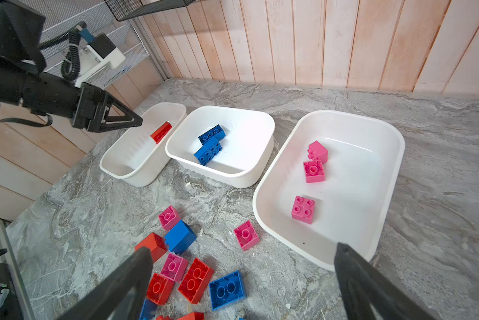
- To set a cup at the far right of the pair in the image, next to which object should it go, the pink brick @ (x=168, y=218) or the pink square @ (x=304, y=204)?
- the pink square
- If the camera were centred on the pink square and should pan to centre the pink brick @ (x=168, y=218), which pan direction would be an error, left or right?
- right
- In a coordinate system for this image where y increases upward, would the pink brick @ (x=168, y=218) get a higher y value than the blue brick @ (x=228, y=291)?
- yes
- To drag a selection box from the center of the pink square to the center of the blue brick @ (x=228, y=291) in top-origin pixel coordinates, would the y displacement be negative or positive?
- positive
